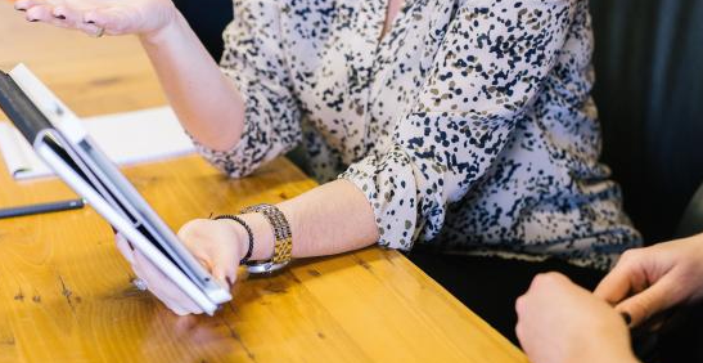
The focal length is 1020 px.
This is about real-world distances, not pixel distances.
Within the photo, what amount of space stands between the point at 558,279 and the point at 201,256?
1.22 ft

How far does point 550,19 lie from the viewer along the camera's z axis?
131cm

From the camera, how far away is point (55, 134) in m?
0.85

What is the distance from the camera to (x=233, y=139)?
1399 mm

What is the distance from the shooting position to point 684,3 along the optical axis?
61.1 inches

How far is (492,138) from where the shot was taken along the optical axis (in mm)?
1311

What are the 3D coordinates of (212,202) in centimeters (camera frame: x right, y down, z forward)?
(-18, 3, 134)

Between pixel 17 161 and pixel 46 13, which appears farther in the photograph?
pixel 17 161

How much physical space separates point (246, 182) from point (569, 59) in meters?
0.49

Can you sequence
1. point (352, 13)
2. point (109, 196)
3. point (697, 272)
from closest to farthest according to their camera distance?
point (109, 196) → point (697, 272) → point (352, 13)

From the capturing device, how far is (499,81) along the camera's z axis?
1.29 metres

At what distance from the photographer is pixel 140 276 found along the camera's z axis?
1.05 meters

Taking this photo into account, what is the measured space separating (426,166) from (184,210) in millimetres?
313

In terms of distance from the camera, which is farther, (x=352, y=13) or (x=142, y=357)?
(x=352, y=13)

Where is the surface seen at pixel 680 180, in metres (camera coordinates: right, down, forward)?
(0.51, 0.00, 1.61)

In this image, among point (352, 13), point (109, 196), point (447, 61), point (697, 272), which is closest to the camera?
point (109, 196)

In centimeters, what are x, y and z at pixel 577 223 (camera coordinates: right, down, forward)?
(33, 6, 152)

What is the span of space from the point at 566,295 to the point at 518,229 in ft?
1.77

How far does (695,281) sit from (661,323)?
6cm

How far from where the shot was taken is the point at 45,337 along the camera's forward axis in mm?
983

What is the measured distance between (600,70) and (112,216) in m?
1.03

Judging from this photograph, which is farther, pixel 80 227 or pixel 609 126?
pixel 609 126

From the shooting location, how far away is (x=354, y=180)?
49.2 inches
